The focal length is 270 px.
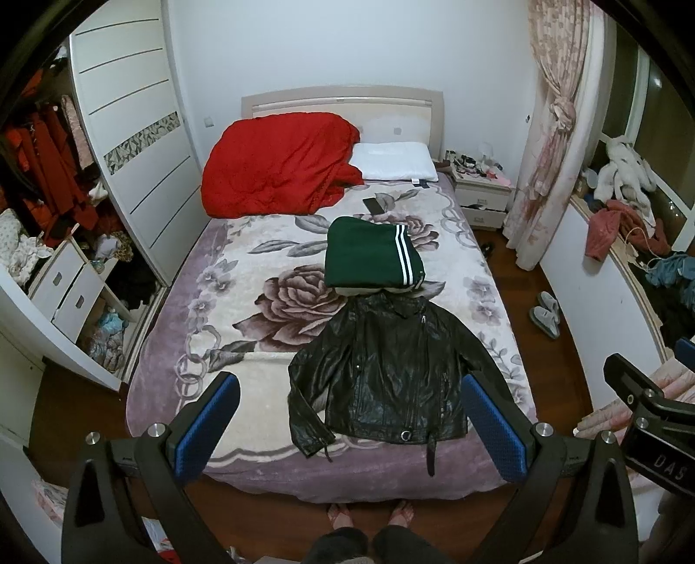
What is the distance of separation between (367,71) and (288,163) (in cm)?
122.1

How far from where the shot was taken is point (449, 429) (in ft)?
2.81

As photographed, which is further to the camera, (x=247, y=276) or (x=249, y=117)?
(x=249, y=117)

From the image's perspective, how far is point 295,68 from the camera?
176.6 cm

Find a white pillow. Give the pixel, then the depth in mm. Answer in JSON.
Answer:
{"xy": [393, 161], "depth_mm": 2165}

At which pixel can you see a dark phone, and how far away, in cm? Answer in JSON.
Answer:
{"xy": [375, 204], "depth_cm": 189.7}

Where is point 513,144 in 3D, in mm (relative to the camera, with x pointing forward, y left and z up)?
(2225, -1832, 1657)

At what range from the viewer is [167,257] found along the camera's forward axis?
2156 mm

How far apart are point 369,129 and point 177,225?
85.52 inches

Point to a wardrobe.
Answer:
(130, 129)

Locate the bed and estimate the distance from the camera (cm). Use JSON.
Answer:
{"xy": [243, 330], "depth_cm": 118.8}

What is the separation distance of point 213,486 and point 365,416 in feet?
3.06

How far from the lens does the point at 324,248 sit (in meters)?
1.57

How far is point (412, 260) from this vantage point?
4.115 feet

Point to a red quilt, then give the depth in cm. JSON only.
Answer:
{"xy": [278, 164], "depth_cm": 176.7}

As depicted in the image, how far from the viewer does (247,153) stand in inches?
69.16

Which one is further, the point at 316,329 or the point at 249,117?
the point at 249,117

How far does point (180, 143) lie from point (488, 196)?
3290mm

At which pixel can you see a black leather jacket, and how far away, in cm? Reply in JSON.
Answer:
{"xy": [387, 369], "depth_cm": 103.0}

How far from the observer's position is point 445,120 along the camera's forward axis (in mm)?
2147

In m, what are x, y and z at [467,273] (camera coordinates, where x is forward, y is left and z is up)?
(1.450, -0.686, 0.109)

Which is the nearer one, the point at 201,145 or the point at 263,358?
the point at 263,358

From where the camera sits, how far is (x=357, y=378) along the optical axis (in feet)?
3.31
